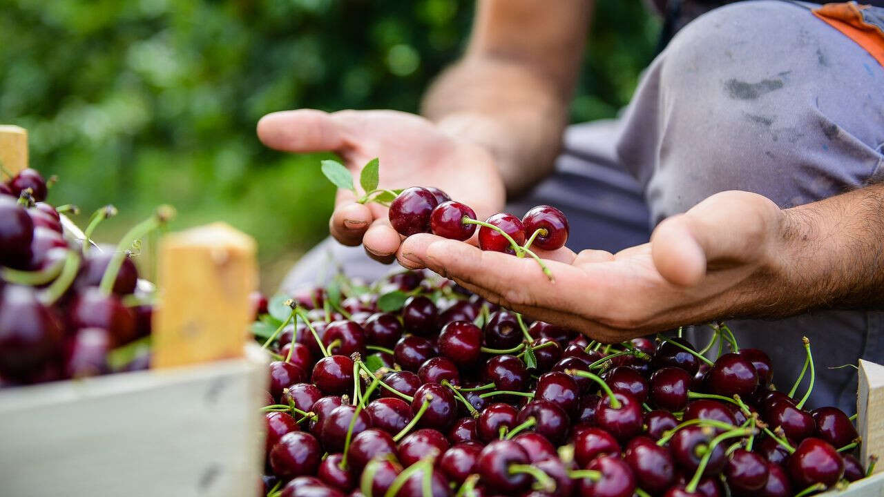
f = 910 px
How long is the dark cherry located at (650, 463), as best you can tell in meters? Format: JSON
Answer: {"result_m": 0.026}
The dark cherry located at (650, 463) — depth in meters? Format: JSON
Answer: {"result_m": 0.393}
